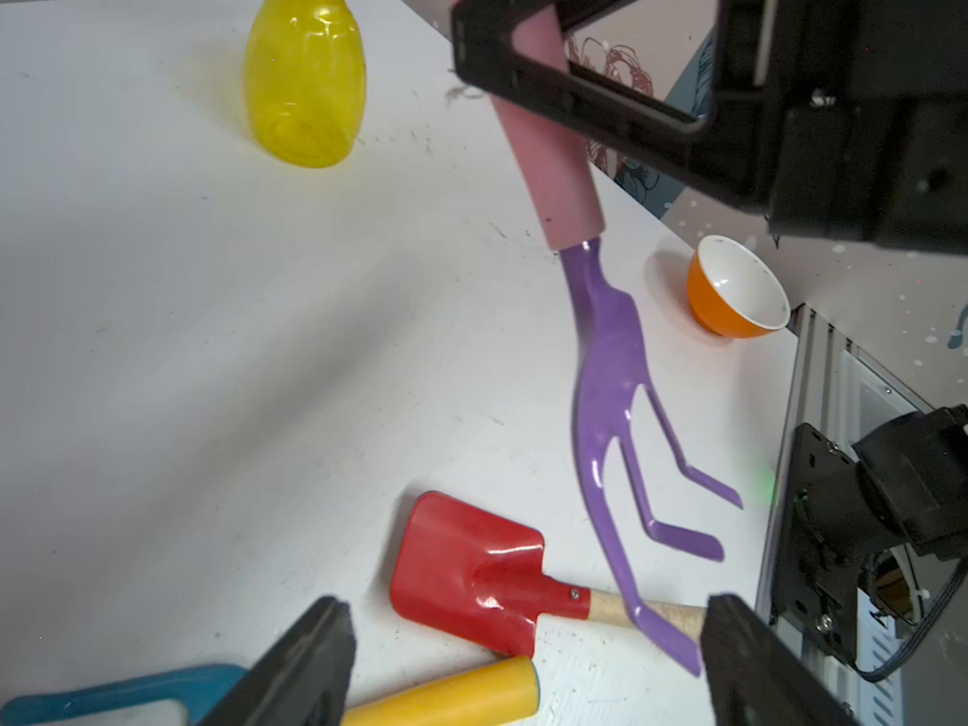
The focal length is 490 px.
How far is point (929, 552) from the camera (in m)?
0.319
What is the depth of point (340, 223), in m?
0.392
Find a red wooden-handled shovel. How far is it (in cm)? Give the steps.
Position in the image: (468, 585)
Endpoints: (400, 547), (591, 620)
Span in the image = √((591 - 400)² + (620 - 547)²) = 204 px
Real span ≈ 12.0 cm
Distance = focal length · real span / span in the image = 490 · 12.0 / 204 = 28.8 cm
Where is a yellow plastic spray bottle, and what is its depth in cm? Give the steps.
Position in the image: (304, 54)
Endpoints: (249, 38), (361, 41)
Span in the image = √((361 - 249)² + (41 - 38)²) = 112 px
Real span ≈ 7.7 cm
Distance = focal length · real span / span in the image = 490 · 7.7 / 112 = 33.7 cm
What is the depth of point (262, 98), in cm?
36.6
